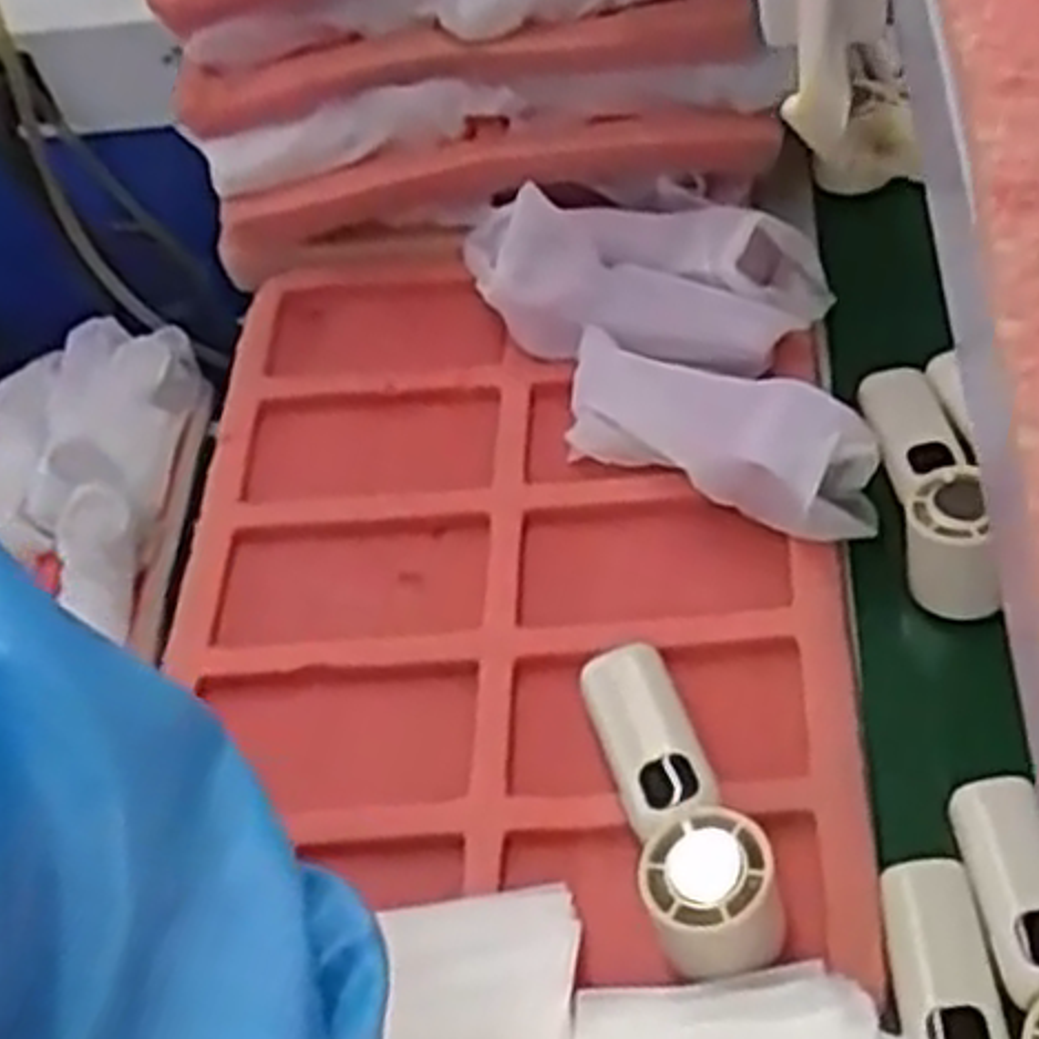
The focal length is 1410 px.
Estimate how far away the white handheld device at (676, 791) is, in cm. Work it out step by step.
Edge pixels: (639, 643), (736, 977)
Physical size ≈ 15.1 cm
Apparent size = √((736 − 639)² + (977 − 643)²) = 348 px
Depth = focal length × physical size / apparent size = 1410 × 15.1 / 348 = 61.2 cm
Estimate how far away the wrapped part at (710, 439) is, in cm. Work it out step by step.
Edge pixels: (572, 381), (871, 482)
Physical size ≈ 16.5 cm
Apparent size = √((871 − 572)² + (482 − 381)²) = 316 px
Depth = focal length × physical size / apparent size = 1410 × 16.5 / 316 = 73.6 cm
